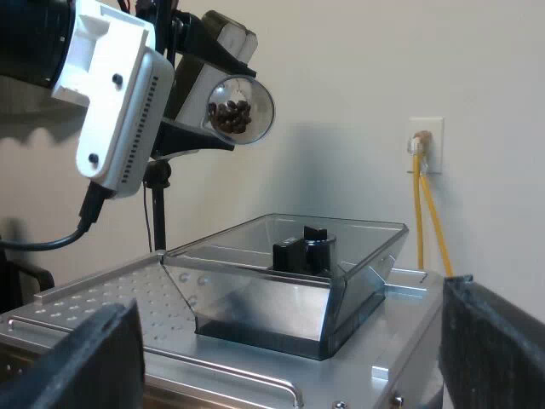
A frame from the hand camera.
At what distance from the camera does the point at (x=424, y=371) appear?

14.4 in

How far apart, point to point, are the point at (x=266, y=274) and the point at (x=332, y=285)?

1.7 in

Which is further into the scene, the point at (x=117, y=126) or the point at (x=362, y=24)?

the point at (x=362, y=24)

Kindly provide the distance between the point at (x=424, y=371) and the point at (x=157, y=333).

7.4 in

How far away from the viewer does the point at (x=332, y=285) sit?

12.1 in

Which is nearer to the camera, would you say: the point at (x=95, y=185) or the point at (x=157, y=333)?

the point at (x=95, y=185)

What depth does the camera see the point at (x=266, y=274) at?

12.7 in

